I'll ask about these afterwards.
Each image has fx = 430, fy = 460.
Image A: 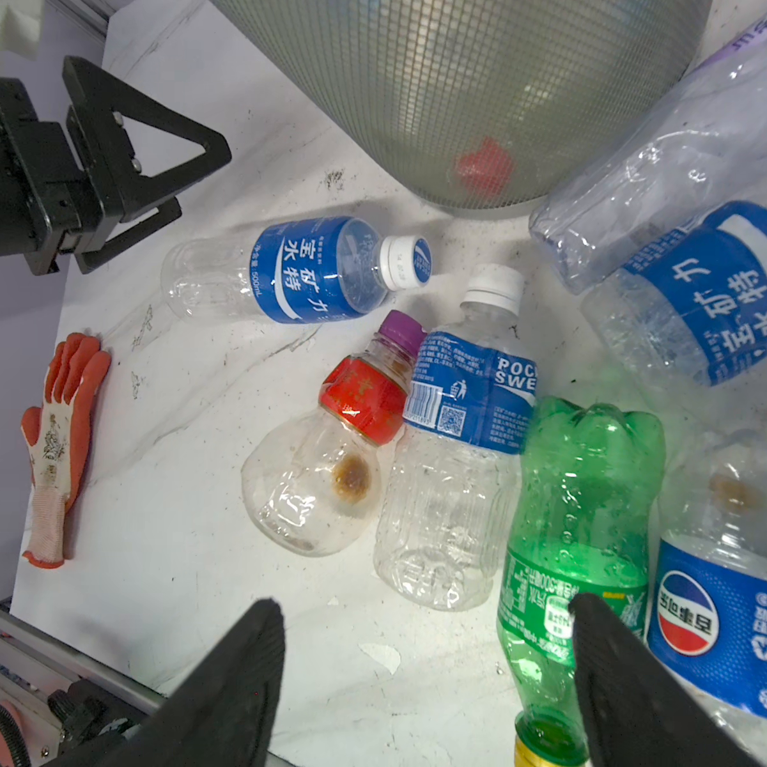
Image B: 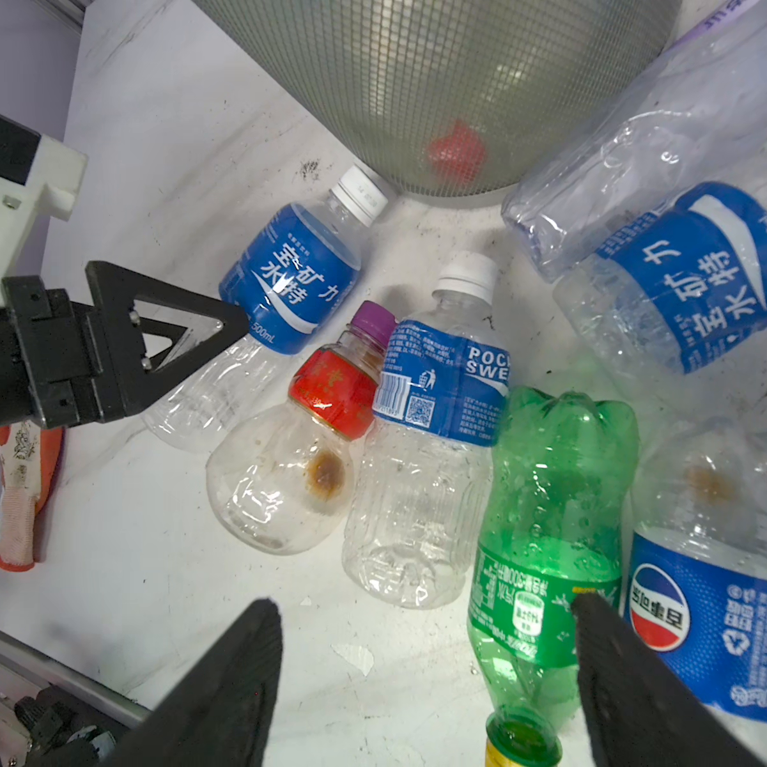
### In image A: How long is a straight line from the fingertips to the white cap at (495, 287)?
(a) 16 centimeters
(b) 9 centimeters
a

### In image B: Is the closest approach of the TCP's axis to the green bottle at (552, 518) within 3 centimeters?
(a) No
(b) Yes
a

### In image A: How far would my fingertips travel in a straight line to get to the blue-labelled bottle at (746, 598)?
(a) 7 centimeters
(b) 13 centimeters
b

